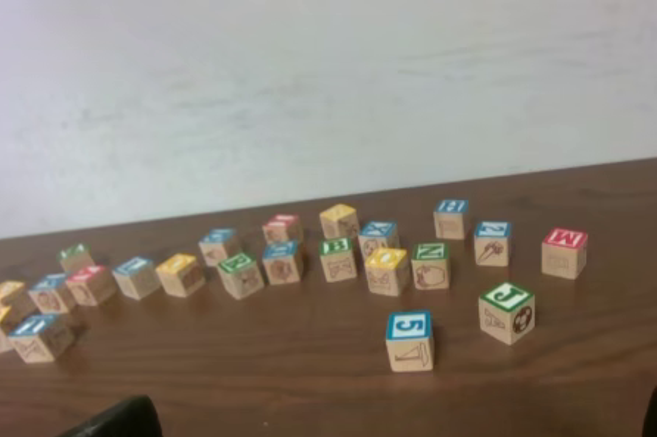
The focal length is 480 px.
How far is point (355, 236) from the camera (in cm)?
51.6
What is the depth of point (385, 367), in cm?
34.6
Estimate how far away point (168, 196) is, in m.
0.638
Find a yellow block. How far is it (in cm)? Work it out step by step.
Position in the image: (386, 258)
Opposite edges: (369, 258), (405, 258)
Apparent span = 405 − 369 = 36 px
Physical span ≈ 3.2 cm
Distance = focal length × physical span / apparent span = 480 × 3.2 / 36 = 42.7 cm
